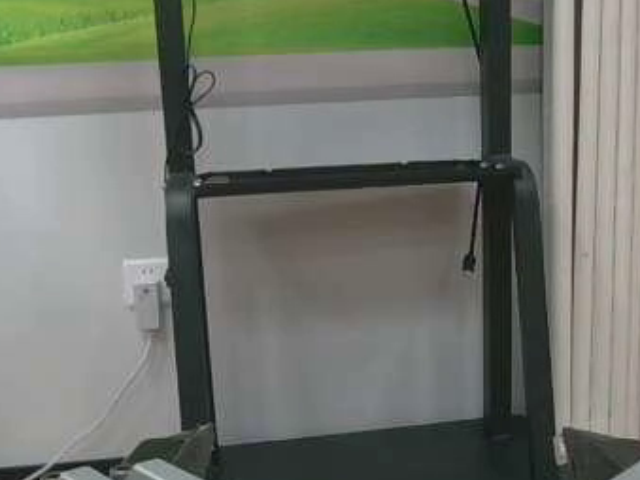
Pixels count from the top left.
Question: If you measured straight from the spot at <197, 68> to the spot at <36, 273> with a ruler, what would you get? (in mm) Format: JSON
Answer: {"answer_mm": 456}

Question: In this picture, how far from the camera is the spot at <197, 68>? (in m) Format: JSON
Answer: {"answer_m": 1.284}

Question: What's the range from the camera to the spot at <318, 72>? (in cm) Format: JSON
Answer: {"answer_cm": 130.0}

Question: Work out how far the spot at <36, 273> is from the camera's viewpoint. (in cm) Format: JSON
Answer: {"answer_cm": 132.1}

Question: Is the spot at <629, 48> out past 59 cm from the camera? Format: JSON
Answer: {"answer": true}

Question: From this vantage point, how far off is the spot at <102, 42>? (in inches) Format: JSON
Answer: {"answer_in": 49.8}

